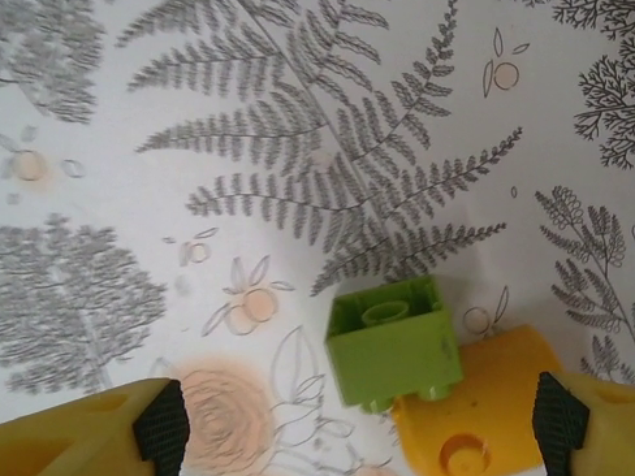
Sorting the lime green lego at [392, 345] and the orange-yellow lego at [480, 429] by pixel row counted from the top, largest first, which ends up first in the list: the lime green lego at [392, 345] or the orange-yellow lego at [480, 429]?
the orange-yellow lego
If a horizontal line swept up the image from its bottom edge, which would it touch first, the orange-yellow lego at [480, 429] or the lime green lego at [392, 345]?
the orange-yellow lego
